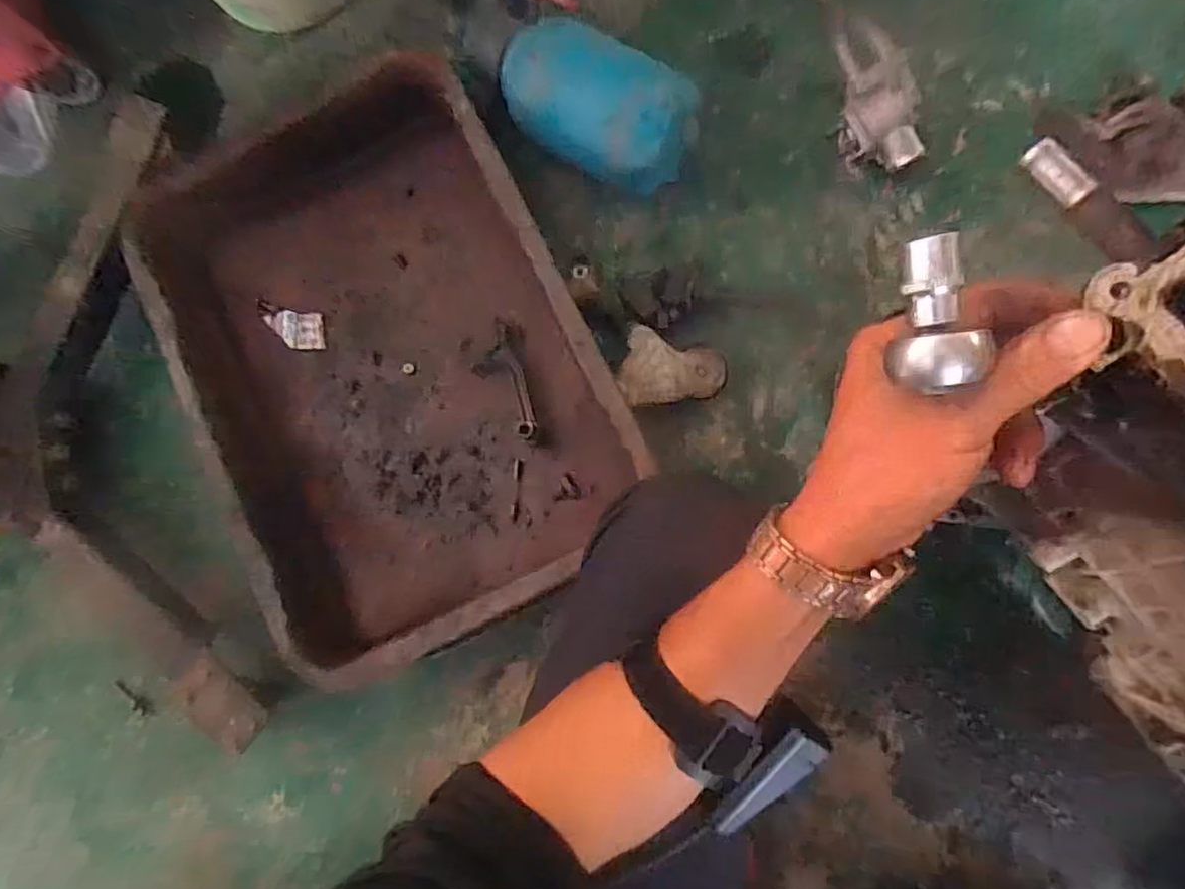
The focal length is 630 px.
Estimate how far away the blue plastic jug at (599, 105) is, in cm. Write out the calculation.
Opposite edges: (503, 54), (689, 151)
Physical size ≈ 23.9 cm
Size in pixels = sqrt((689 - 503)^2 + (151 - 54)^2) = 210 px
Distance from the camera = focal length * physical size / size in pixels = 630 * 23.9 / 210 = 71.7 cm
